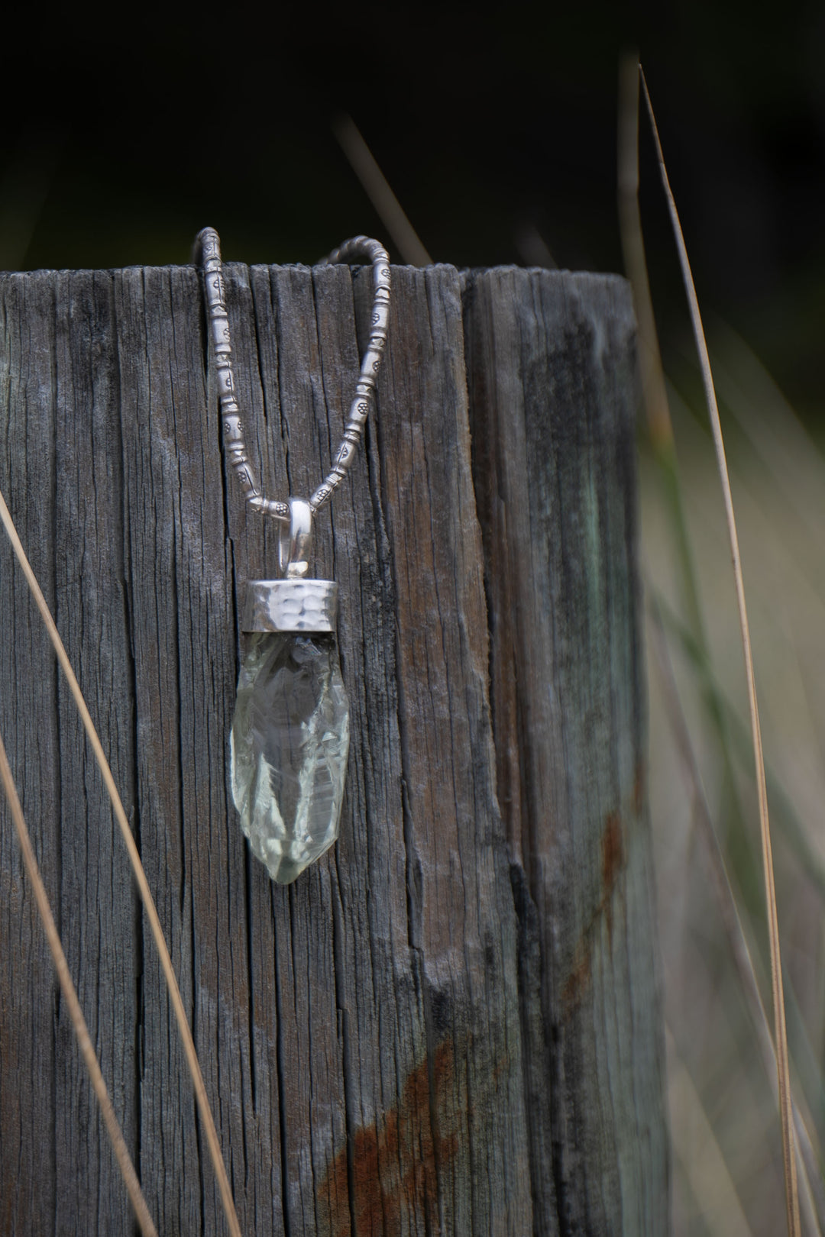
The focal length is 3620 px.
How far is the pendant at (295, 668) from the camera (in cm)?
58.7
